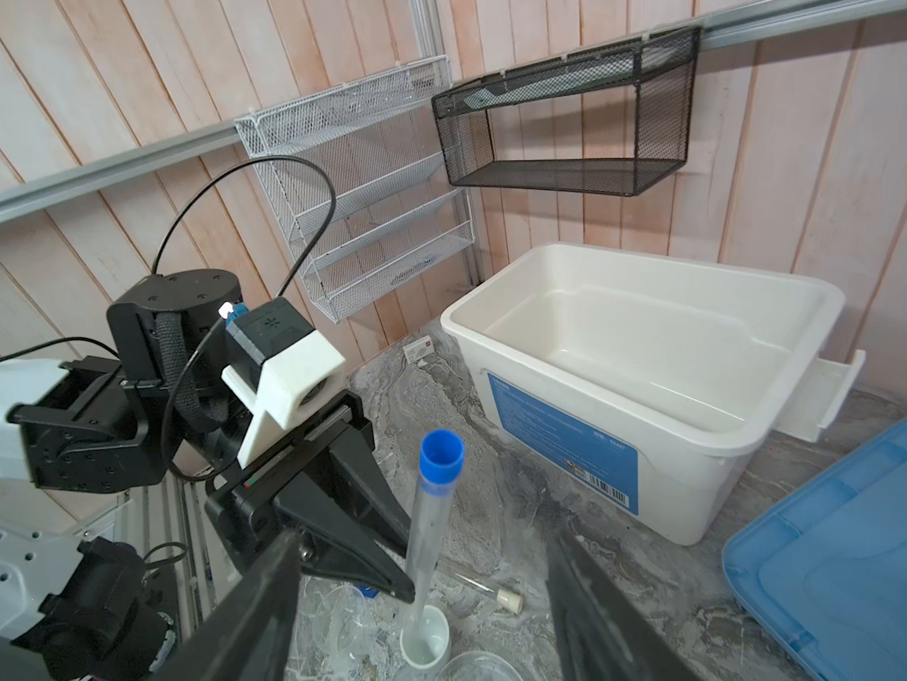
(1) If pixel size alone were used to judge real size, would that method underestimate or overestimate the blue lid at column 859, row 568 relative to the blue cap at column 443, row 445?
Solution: Underestimate
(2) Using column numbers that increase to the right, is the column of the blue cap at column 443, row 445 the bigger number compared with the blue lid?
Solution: No
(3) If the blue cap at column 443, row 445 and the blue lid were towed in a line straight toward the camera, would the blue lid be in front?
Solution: No
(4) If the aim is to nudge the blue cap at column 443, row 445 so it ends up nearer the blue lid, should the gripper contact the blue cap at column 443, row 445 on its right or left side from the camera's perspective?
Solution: Left
